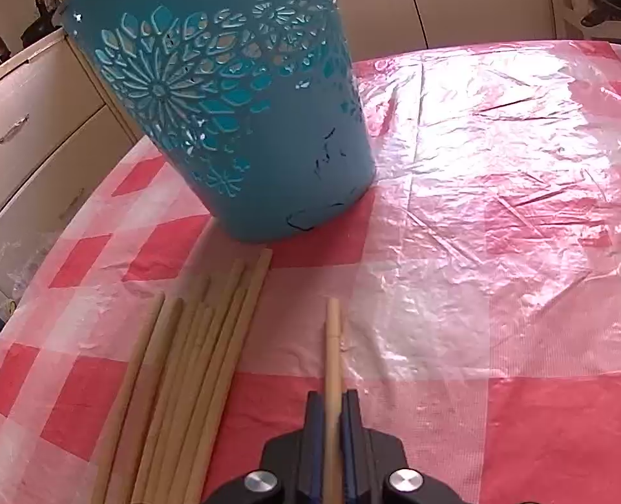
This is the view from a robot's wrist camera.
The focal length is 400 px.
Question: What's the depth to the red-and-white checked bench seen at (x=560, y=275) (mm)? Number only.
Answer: 127

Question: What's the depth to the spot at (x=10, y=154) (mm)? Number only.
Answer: 933

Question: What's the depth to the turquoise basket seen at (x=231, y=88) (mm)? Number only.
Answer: 146

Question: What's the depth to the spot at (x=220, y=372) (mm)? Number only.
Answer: 154

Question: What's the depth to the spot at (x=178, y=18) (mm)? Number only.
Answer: 121

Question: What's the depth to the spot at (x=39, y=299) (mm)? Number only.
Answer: 279

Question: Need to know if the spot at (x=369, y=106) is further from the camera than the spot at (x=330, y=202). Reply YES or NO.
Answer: YES

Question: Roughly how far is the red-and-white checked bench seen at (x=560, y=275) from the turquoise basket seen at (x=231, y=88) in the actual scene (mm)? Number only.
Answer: 145

